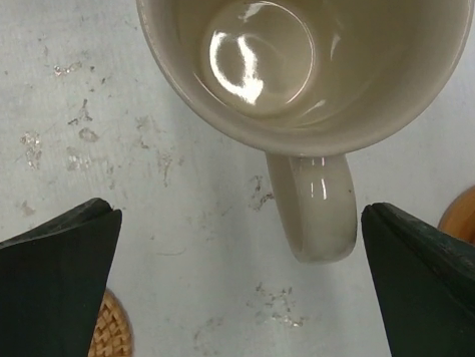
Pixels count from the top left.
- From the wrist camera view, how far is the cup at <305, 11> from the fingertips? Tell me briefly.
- The gap from the gripper tips to the cup at <305, 11> is around 4in.
